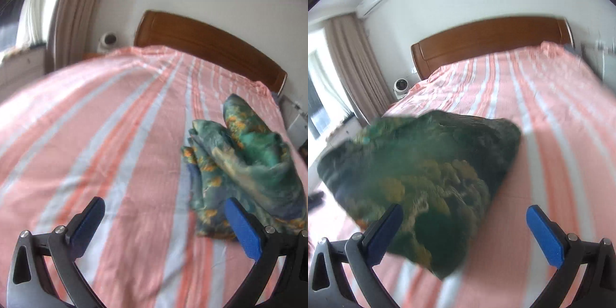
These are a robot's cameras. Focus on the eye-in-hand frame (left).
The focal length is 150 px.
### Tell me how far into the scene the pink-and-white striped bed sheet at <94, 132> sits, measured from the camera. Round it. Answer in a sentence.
It's 33 centimetres away.

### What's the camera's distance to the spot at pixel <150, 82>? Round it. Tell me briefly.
Depth: 68 centimetres.

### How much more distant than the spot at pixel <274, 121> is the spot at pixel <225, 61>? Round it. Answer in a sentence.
The spot at pixel <225, 61> is farther by 25 centimetres.

